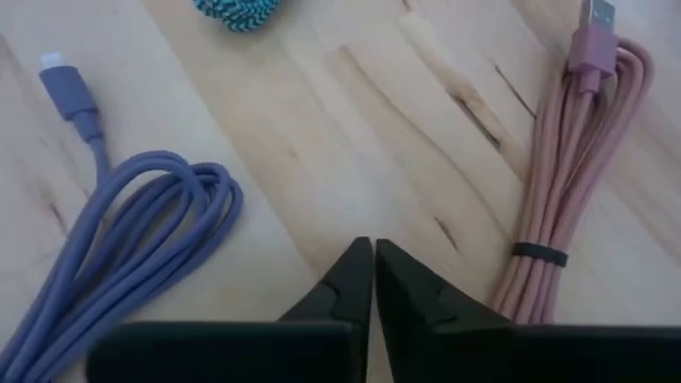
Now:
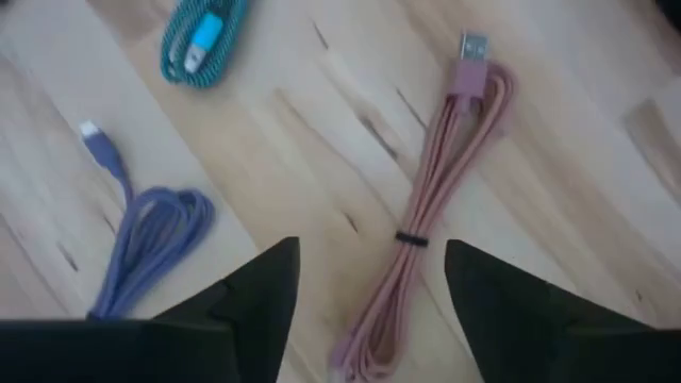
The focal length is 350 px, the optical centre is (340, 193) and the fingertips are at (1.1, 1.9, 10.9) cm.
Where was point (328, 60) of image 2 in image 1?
[410, 22]
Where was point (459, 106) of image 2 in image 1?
[585, 84]
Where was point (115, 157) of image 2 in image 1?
[89, 108]
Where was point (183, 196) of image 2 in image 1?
[199, 172]
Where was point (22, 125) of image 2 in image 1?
out of view
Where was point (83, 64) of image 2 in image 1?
out of view
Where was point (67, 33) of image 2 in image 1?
out of view
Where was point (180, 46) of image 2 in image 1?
out of view
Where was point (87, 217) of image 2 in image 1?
[26, 205]
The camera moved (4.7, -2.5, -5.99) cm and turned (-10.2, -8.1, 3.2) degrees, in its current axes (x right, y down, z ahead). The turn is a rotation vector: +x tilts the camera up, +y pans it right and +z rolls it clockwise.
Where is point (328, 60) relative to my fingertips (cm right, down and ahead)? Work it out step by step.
In image 1: (410, 22)
Lens distortion: small
Without the rotation = (410, 22) rotated by (10.2, 8.1, -3.2) degrees = (462, -79)
Disparity in y = -79 − 60 = -139 px
Pixels from centre = -79 − 193 = -272 px
Depth = (focal length × move down − pixels from centre × move ahead) ÷ disparity = (350 × (-2.5) − (-272) × (-5.99)) ÷ (-139) = (-875 − 1629.28) ÷ (-139) = -2504.28 ÷ (-139) = 18.0 cm
Right of the camera = (x − centre x) × depth ÷ focal length = (328 − 340) × 18.0 ÷ 350 = -0.6 cm
Down from the camera = (y − centre y) × depth ÷ focal length = (60 − 193) × 18.0 ÷ 350 = -6.8 cm
Offset = (right, down, depth) − fingertips = (-0.6, -6.8, 18.0) − (1.1, 1.9, 10.9) = (-1.7, -8.7, 7.1) cm
Between the fingers? no
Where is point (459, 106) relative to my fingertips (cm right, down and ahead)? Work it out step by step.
In image 1: (585, 84)
Lens distortion: small
Without the rotation = (585, 84) rotated by (10.2, 8.1, -3.2) degrees = (684, -28)
Disparity in x = 684 − 459 = 225 px
Pixels from centre = 684 − 340 = 344 px
Depth = (focal length × move right − pixels from centre × move ahead) ÷ disparity = (350 × 4.7 − 344 × (-5.99)) ÷ 225 = (1645 − (-2060.56)) ÷ 225 = 3705.56 ÷ 225 = 16.5 cm
Right of the camera = (x − centre x) × depth ÷ focal length = (459 − 340) × 16.5 ÷ 350 = 5.6 cm
Down from the camera = (y − centre y) × depth ÷ focal length = (106 − 193) × 16.5 ÷ 350 = -4.1 cm
Offset = (right, down, depth) − fingertips = (5.6, -4.1, 16.5) − (1.1, 1.9, 10.9) = (4.5, -6.0, 5.6) cm
Between the fingers? no
